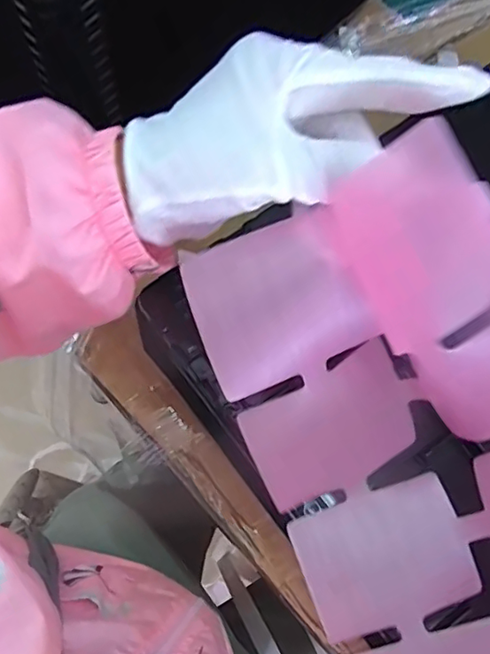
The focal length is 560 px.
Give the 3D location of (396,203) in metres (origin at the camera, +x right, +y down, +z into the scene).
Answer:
(0.062, -0.048, 0.248)

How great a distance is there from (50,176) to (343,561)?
24.4 cm

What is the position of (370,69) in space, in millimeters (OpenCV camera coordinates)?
(48, -96, 244)

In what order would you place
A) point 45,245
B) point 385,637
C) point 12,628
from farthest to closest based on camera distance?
1. point 385,637
2. point 45,245
3. point 12,628

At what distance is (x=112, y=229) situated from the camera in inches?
10.28

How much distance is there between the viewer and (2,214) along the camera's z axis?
0.26 metres

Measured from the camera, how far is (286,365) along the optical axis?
27.8 cm

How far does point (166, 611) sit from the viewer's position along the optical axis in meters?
0.40

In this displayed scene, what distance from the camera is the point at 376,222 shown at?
25.4 cm

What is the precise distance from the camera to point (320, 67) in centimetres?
24.6

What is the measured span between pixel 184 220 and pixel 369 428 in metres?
0.15

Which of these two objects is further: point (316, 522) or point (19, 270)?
point (316, 522)

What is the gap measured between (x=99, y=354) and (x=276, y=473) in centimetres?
17.4

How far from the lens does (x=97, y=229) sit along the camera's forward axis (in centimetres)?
26.0

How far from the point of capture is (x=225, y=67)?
258 millimetres

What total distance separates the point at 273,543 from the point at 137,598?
129mm

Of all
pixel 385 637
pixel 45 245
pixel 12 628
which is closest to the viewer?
pixel 12 628

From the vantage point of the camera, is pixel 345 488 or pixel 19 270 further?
pixel 345 488

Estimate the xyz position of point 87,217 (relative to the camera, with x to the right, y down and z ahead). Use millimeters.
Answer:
(-70, -45, 256)

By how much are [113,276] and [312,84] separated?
0.12 m

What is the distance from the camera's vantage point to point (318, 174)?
0.25m

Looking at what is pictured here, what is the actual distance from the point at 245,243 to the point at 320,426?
108 millimetres

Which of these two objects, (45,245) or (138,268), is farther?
(138,268)
